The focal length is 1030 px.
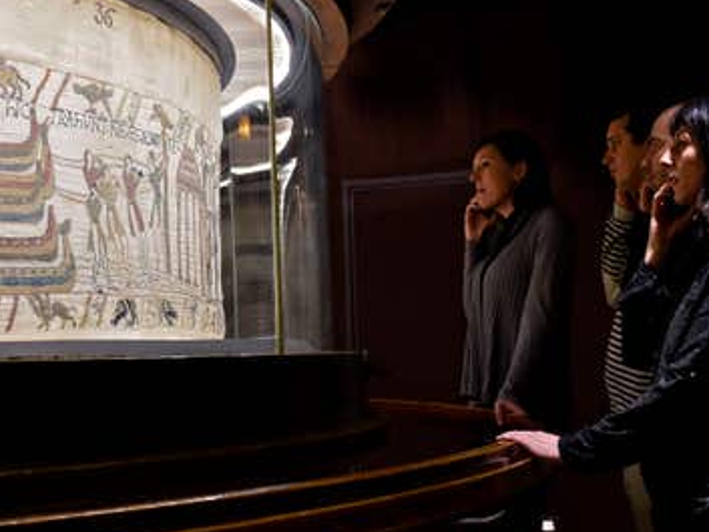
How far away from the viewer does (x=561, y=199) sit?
5580mm

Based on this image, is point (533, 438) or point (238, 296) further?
point (238, 296)

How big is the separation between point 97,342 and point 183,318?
1.44ft

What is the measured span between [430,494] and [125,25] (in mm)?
1520

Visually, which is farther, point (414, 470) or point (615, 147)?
point (615, 147)

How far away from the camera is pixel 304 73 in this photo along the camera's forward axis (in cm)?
313

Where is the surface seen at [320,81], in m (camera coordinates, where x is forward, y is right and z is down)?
(3.32, -0.11, -0.60)

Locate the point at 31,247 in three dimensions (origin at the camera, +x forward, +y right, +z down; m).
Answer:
(2.13, -0.69, -0.04)

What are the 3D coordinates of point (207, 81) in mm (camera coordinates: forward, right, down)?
(2811, -405, -512)

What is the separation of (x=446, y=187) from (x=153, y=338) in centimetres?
379

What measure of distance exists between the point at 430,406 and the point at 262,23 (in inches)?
43.4

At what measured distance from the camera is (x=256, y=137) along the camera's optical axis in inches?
113

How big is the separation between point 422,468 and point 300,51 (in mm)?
1952

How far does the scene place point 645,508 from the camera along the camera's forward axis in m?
2.63

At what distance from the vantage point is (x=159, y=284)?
8.19 ft

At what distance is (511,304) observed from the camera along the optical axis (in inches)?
128

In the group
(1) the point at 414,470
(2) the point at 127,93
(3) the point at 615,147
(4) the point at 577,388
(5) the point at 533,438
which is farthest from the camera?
(4) the point at 577,388

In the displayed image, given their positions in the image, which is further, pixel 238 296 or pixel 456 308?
pixel 456 308

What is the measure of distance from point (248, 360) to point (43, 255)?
1.86ft

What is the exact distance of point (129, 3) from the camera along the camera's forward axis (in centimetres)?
240

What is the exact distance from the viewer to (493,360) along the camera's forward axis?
10.9 ft

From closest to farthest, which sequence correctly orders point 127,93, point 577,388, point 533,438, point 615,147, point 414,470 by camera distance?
point 414,470 → point 533,438 → point 127,93 → point 615,147 → point 577,388

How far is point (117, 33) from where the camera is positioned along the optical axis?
2.39 metres
